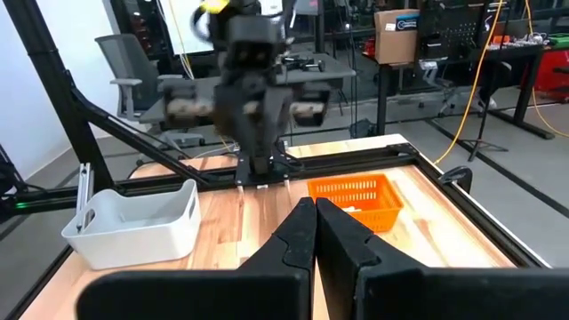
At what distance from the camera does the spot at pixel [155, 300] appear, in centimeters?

Depth: 3.5 centimeters.

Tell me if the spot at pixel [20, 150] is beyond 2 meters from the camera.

Yes

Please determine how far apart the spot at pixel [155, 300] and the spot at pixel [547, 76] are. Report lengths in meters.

~4.329 meters

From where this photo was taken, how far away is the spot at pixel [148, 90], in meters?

Roughly 2.648 meters.

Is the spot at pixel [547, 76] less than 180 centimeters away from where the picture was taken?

No

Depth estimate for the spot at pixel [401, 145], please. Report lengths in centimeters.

It's roughly 73.9 centimeters from the lens.

